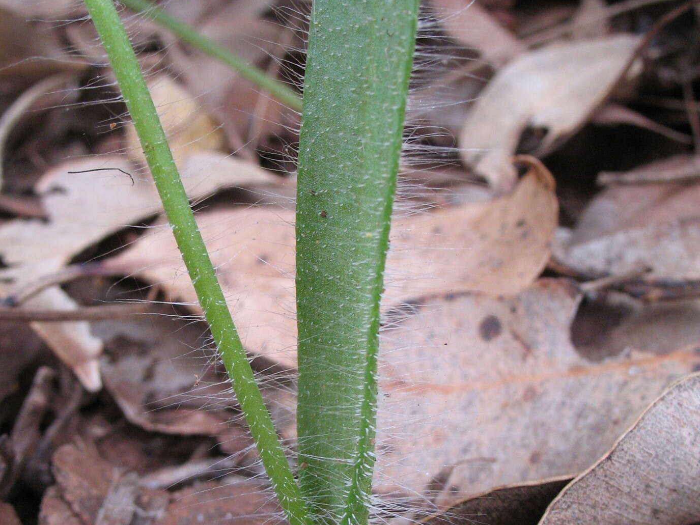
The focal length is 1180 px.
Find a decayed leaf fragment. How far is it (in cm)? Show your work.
Location: (410, 267)
Edges: (110, 267), (554, 229)
Apparent span = sqrt((554 - 110)**2 + (267 - 229)**2) = 446 px
Physical span ~ 6.3 cm
Depth = focal length * physical span / apparent span = 1180 * 6.3 / 446 = 16.7 cm
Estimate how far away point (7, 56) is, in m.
0.206
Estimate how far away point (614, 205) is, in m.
0.183
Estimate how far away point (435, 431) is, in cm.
14.6
